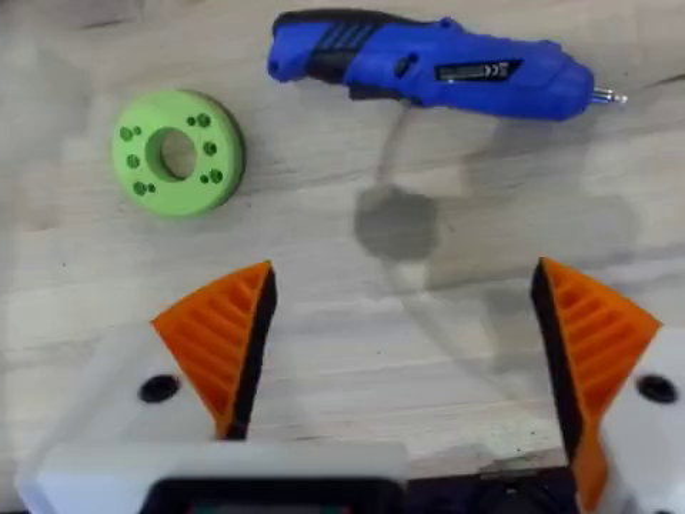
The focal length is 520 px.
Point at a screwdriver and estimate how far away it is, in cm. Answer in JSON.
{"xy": [424, 63], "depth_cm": 31.4}
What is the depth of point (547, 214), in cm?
36.6
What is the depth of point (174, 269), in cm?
40.1
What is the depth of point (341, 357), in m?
0.404
